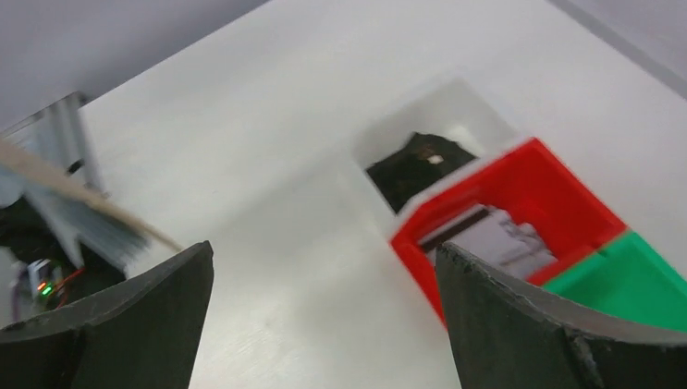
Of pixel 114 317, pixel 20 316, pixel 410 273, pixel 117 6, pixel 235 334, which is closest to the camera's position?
pixel 114 317

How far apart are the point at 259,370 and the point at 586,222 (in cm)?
36.6

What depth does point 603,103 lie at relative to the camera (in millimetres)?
504

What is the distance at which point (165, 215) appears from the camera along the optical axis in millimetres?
536

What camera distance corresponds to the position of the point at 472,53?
56.9cm

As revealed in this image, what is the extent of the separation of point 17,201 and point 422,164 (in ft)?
1.480

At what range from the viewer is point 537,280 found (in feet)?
1.173

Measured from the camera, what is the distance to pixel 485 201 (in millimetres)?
445

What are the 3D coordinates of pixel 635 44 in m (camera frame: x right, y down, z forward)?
(0.377, -0.193, 0.533)

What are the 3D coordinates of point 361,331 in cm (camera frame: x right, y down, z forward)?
(1.9, 14.8, 43.0)

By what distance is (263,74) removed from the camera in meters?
0.617

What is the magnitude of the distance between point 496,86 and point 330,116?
0.224m

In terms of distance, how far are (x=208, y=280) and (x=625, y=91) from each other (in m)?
0.560

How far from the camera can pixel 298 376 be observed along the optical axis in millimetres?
420

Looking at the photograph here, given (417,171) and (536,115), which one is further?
(536,115)

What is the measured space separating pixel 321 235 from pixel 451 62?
30.5cm

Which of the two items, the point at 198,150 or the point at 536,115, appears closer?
the point at 536,115

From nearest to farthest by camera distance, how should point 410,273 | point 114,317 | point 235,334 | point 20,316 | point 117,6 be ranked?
1. point 114,317
2. point 410,273
3. point 235,334
4. point 20,316
5. point 117,6

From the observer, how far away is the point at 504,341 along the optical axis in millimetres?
94

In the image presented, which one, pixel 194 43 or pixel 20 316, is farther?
pixel 194 43

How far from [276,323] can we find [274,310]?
0.015 m

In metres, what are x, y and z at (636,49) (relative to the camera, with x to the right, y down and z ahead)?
(0.377, -0.187, 0.532)

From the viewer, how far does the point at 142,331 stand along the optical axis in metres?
0.092
